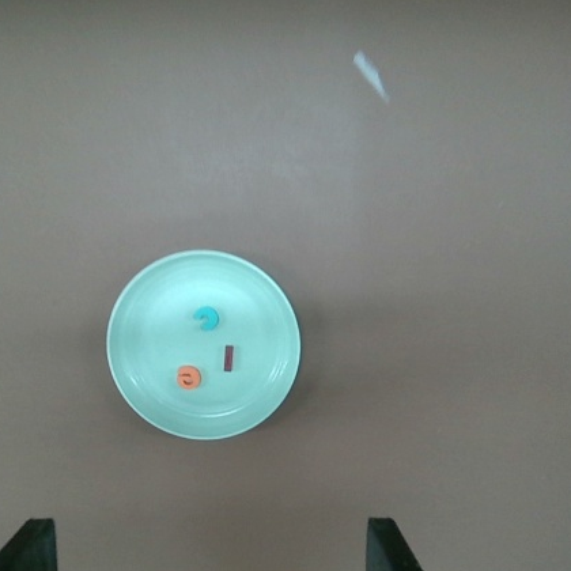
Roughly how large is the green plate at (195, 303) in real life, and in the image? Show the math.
Real span: about 19.6 cm
Edges: (108, 344), (299, 344)
Span in pixels = 299 - 108 = 191 px
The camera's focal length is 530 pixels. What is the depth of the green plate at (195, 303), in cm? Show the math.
Distance = focal length * real span / span in pixels = 530 * 19.6 / 191 = 54.4 cm
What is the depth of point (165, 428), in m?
0.555
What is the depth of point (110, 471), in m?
0.591
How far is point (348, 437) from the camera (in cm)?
58.3
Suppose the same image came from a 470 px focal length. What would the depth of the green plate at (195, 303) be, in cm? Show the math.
Distance = focal length * real span / span in pixels = 470 * 19.6 / 191 = 48.2 cm
